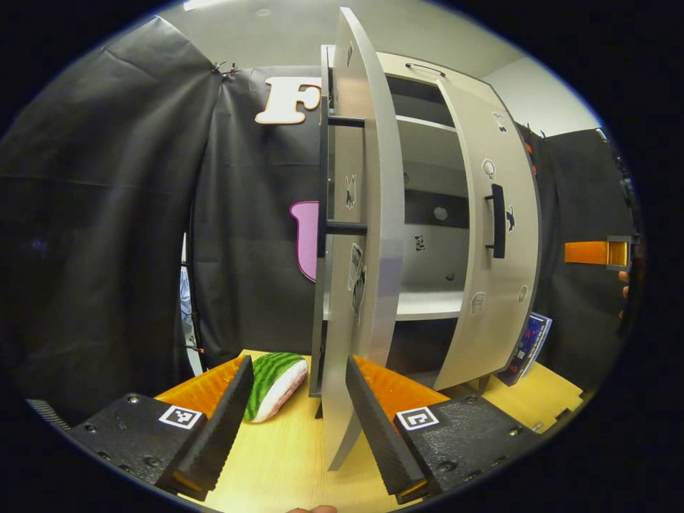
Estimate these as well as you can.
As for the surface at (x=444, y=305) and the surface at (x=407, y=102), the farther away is the surface at (x=407, y=102).
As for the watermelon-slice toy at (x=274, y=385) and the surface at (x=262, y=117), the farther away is the surface at (x=262, y=117).
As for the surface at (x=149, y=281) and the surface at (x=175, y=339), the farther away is the surface at (x=175, y=339).
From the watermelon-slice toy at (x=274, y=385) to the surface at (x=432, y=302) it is four hundred four millimetres.
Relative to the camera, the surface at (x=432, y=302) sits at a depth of four hundred sixty-four millimetres.
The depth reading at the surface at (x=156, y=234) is four hundred forty-eight millimetres.
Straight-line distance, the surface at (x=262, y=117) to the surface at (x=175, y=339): nine hundred twenty-one millimetres.
